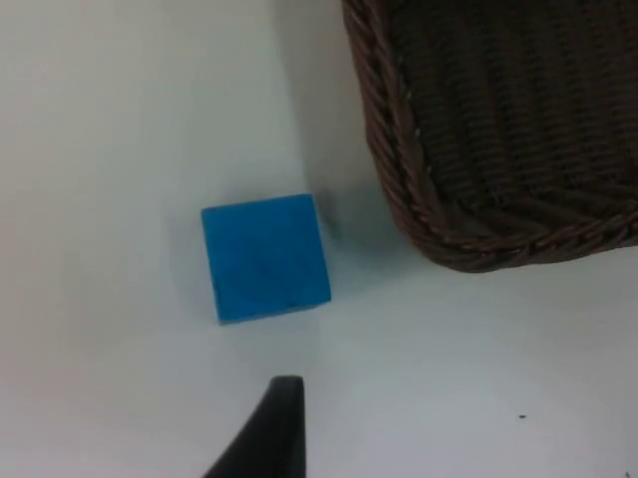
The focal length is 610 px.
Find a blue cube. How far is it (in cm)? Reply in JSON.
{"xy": [266, 257], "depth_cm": 25.9}
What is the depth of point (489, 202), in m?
0.316
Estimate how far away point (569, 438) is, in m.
0.311
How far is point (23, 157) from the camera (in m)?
0.298
